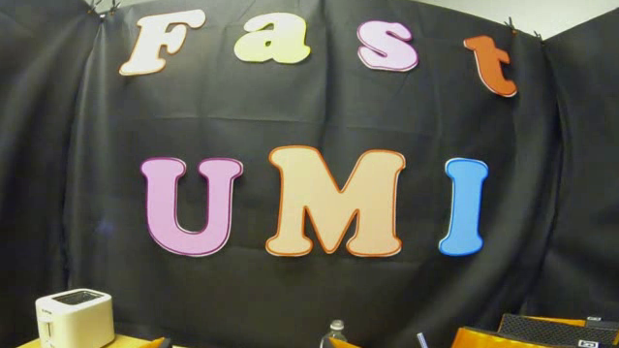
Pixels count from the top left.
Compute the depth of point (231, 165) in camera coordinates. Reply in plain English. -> Roughly 79.5 centimeters from the viewpoint.
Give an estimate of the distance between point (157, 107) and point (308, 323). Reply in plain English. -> Around 83.8 centimeters, point to point.
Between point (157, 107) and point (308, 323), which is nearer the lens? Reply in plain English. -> Point (308, 323) sits closer.
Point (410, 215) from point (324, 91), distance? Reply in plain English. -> Somewhere around 43.1 centimeters.
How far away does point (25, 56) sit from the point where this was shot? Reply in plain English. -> Roughly 55.5 centimeters.
